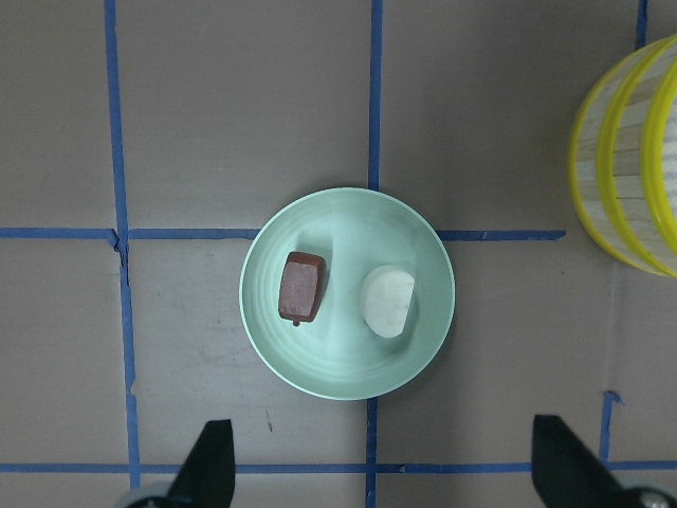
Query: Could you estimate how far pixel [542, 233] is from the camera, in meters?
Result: Pixel [542, 233] sits about 0.47 m away.
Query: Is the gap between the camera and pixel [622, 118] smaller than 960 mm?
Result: Yes
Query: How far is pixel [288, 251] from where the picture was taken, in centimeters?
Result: 47 cm or so.
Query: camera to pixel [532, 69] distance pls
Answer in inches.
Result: 18 in.
